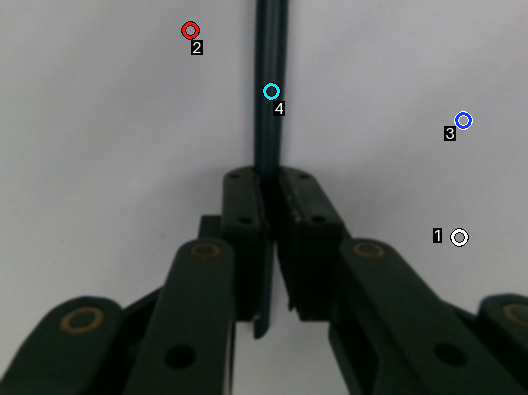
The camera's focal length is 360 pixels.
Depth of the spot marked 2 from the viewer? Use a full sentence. Measured from the camera, the spot marked 2 is 93 millimetres away.
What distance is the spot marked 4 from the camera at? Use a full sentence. The camera sees the spot marked 4 at a depth of 94 millimetres.
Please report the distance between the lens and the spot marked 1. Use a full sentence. In camera coordinates, the spot marked 1 has a depth of 112 millimetres.
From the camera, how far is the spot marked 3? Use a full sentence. The spot marked 3 appears at a camera distance of 101 millimetres.
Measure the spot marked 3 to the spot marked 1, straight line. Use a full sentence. The Euclidean distance from the spot marked 3 to the spot marked 1 measures 35 millimetres.
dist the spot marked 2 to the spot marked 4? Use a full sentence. Measured in 3D, the distance from the spot marked 2 to the spot marked 4 is 27 millimetres.
